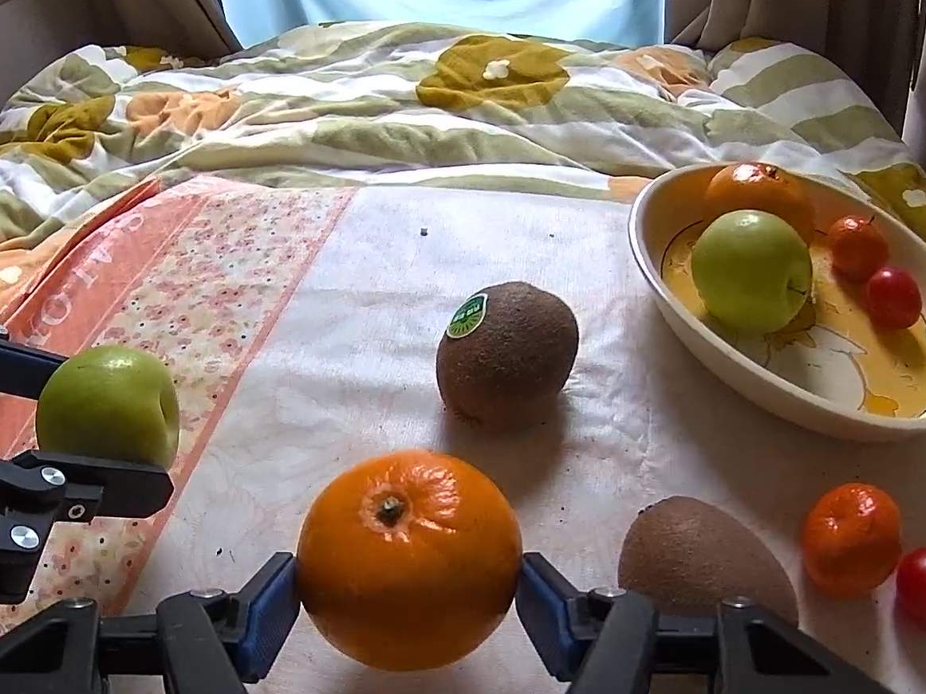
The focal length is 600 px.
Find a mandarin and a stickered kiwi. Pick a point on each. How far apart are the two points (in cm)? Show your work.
Mandarin: at (852, 540), depth: about 14.5 cm
Stickered kiwi: at (507, 361), depth: about 20.3 cm
Difference across the image: about 12.0 cm
Depth difference = 20.3 - 14.5 = 5.8 cm
Total distance = sqrt(difference across the image^2 + depth difference^2) = sqrt(12.0^2 + 5.8^2) = 13.3 cm
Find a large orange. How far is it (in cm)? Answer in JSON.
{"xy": [407, 564], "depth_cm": 11.6}
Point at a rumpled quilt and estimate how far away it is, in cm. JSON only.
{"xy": [396, 110], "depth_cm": 84.1}
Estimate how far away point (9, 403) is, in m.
0.273
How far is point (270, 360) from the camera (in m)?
0.265
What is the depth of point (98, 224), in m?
0.358
